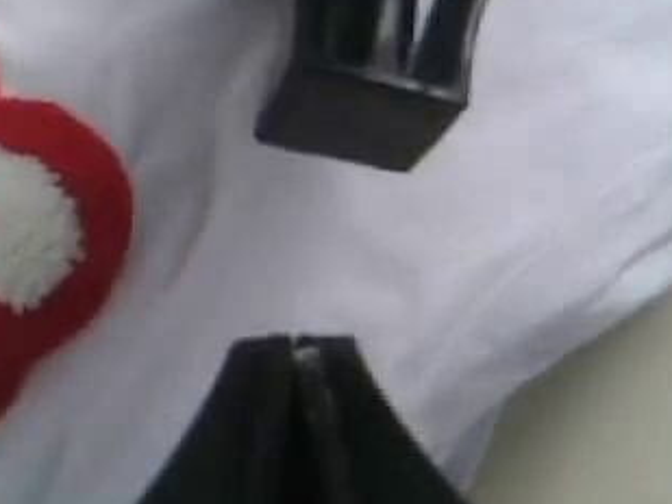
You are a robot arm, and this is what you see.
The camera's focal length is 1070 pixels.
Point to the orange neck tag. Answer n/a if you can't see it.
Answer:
n/a
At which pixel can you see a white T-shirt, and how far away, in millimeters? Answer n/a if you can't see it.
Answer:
(633, 70), 231 mm
